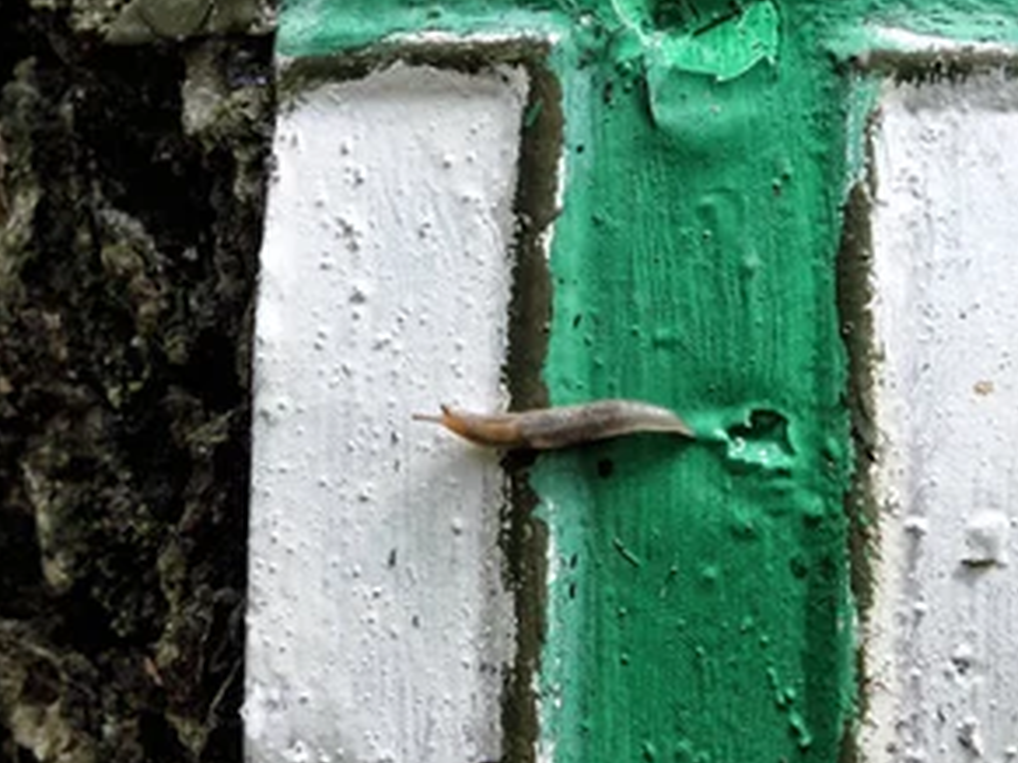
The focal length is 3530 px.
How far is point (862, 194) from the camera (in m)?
0.395
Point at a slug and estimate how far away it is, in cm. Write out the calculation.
Pixel: (561, 425)
Opposite edges: (414, 418), (683, 421)
Size in pixels = sqrt((683 - 414)^2 + (421 - 418)^2) = 269 px
Physical size: about 3.0 cm
Distance from the camera = focal length * physical size / size in pixels = 3530 * 3.0 / 269 = 39.4 cm
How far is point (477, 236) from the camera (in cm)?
39.8
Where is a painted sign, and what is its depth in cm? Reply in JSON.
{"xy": [715, 285], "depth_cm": 39.4}
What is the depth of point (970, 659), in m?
0.393
